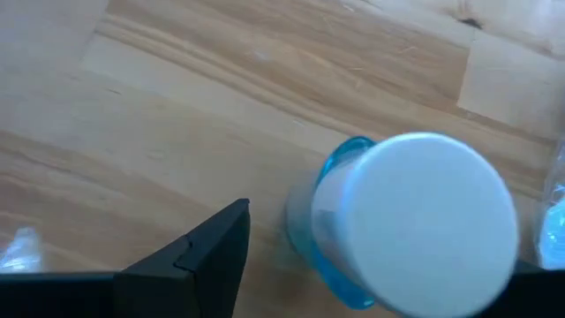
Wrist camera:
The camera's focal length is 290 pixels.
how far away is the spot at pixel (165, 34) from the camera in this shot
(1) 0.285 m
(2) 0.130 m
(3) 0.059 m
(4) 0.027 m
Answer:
2
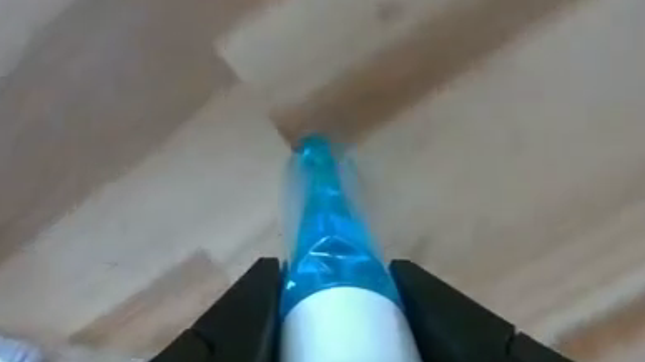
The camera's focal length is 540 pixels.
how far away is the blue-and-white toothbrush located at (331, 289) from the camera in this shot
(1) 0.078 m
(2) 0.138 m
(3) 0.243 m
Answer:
1
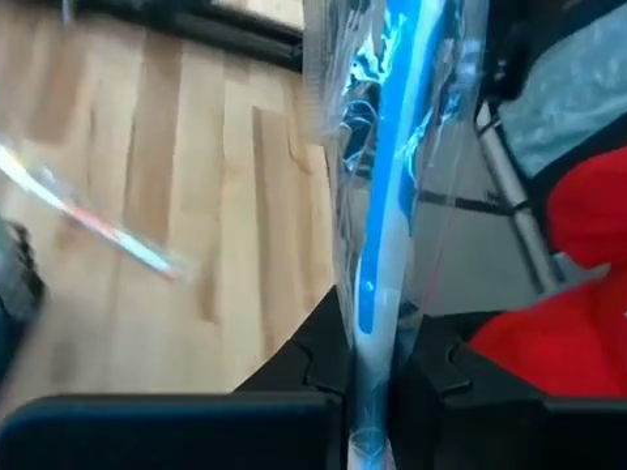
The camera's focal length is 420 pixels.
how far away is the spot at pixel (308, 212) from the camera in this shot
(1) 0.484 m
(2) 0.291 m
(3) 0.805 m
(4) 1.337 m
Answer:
1
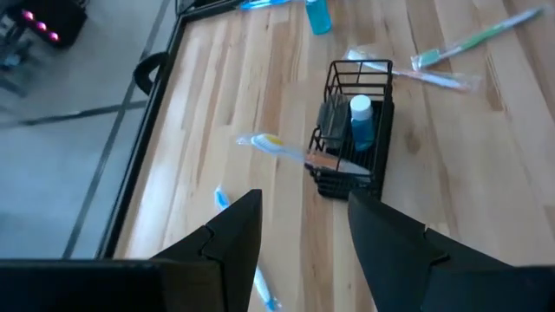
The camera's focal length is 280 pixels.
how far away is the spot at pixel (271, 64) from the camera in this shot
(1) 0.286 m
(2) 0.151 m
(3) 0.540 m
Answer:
3
